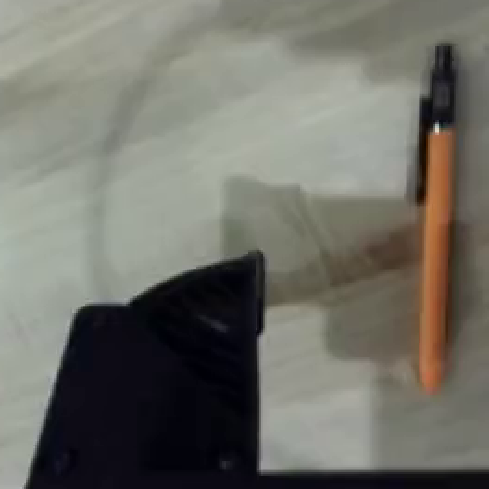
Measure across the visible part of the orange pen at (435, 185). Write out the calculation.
Real size ≈ 15.0 cm
Edges: (432, 393), (438, 47)
Size in the image = √((438 - 432)² + (393 - 47)²) = 346 px
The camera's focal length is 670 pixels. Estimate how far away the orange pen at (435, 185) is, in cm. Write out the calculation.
Depth = focal length · real size / size in the image = 670 · 15.0 / 346 = 29.0 cm
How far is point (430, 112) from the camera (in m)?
0.282
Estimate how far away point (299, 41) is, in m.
0.293
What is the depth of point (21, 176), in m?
0.322
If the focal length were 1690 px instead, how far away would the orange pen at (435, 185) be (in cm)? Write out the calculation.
Depth = focal length · real size / size in the image = 1690 · 15.0 / 346 = 73.3 cm
